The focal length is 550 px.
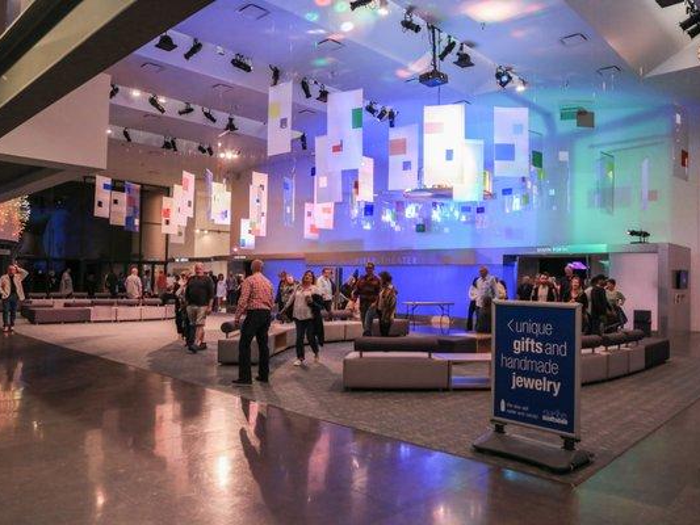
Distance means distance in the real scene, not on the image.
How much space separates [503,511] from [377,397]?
10.3 feet

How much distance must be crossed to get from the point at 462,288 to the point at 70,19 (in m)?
16.1

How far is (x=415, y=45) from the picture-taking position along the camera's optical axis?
11.7 metres

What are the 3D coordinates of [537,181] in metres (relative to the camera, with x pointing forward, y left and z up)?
(16.37, -5.54, 2.39)

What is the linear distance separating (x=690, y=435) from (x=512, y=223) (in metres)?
12.3

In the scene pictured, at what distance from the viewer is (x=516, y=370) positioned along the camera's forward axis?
180 inches

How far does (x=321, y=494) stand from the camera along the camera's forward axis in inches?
138

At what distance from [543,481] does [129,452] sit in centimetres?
308

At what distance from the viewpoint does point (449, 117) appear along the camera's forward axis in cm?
1004

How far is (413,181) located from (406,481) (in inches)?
312

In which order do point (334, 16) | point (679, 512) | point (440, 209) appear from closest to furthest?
1. point (679, 512)
2. point (334, 16)
3. point (440, 209)

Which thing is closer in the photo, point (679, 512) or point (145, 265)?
point (679, 512)

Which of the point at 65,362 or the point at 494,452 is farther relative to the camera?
the point at 65,362

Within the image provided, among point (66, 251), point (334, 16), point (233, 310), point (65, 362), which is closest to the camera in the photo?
point (65, 362)

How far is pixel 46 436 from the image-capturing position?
4645 mm

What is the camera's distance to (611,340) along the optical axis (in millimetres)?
8049

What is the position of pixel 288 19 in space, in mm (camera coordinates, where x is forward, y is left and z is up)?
(9996, 1119, 4415)

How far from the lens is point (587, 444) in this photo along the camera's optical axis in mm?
4721

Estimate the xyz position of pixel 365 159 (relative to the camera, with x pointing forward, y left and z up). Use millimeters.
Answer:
(13044, -371, 2435)

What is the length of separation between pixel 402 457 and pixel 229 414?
204 centimetres

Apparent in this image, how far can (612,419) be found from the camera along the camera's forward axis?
557cm

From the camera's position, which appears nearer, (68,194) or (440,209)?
(440,209)

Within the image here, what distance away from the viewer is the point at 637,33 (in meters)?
10.2
